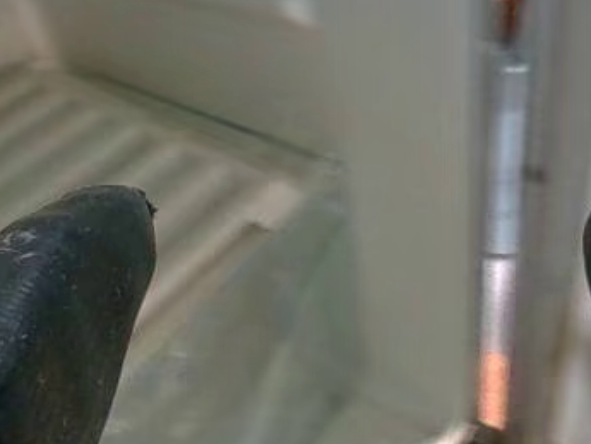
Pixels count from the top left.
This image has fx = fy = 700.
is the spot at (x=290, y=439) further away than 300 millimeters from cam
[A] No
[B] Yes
B
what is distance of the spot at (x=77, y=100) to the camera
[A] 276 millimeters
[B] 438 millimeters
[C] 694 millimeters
B
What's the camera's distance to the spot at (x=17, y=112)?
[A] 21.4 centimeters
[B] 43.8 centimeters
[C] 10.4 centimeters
B
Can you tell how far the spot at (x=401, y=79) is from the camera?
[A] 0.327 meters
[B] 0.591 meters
A
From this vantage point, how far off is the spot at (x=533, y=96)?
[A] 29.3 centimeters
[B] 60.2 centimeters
A
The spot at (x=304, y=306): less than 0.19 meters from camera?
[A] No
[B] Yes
A
